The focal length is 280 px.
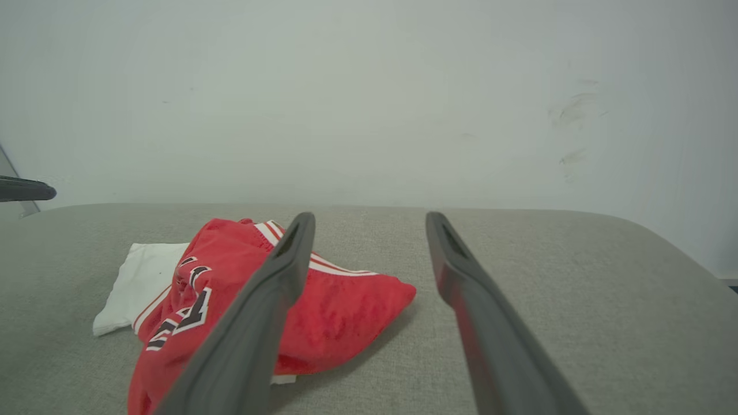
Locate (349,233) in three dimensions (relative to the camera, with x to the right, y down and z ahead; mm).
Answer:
(-23, 37, 366)

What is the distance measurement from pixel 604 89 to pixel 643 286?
39.8 centimetres

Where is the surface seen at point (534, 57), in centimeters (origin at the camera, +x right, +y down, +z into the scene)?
(29.4, -25.9, 48.4)

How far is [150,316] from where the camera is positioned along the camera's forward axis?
0.743ft

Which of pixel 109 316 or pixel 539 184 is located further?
pixel 539 184

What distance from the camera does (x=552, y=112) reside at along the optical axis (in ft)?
1.703

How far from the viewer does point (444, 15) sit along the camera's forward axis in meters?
0.474

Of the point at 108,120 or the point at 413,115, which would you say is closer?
the point at 413,115

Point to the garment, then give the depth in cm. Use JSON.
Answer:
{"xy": [340, 305], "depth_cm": 20.7}

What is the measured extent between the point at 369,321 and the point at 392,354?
0.110 ft

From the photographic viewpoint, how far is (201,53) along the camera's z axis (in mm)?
551

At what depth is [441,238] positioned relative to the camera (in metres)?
0.091

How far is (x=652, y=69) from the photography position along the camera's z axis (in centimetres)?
46.4

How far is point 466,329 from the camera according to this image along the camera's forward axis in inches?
2.81

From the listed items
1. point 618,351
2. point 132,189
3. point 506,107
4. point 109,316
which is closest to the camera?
point 618,351

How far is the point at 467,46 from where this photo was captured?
491 mm

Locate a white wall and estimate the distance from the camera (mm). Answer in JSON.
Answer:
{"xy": [369, 87], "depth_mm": 541}

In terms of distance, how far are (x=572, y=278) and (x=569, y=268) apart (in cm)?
1.5

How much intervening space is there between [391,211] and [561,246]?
0.221m
